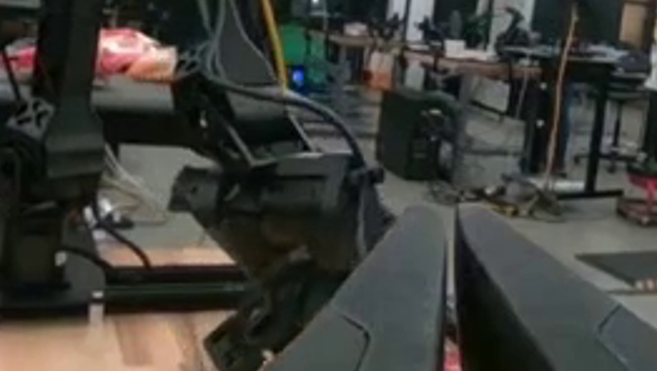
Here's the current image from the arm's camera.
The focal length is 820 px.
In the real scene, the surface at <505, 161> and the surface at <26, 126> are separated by 4399 mm, point to point.
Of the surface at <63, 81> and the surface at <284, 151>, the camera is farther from the surface at <63, 81>.
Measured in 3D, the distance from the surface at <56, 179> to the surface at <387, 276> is 643 mm.
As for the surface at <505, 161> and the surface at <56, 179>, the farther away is the surface at <505, 161>.
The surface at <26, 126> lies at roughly 678 mm from the camera.
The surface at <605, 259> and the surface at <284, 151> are 3380 mm apart.
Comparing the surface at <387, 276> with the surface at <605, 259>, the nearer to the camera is the surface at <387, 276>.
